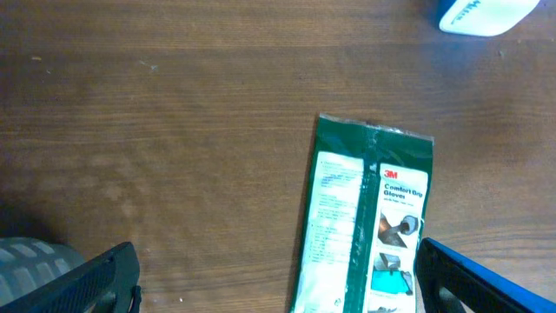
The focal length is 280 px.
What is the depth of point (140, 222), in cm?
29.9
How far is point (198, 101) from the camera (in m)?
0.323
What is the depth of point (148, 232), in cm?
29.8
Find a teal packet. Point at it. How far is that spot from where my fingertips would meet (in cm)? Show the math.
Where the fingertips would meet: at (276, 257), depth ≈ 9.5 cm
Teal packet: at (371, 166), depth ≈ 31.5 cm
Forward = object depth - fingertip depth = 31.5 - 9.5 = 22.0 cm
Right of the fingertips ≈ 10.4 cm
Down from the fingertips ≈ -2.3 cm
Total distance = √(forward² + right² + down²) = √(22.0² + 10.4² + (-2.3)²) = 24.4 cm
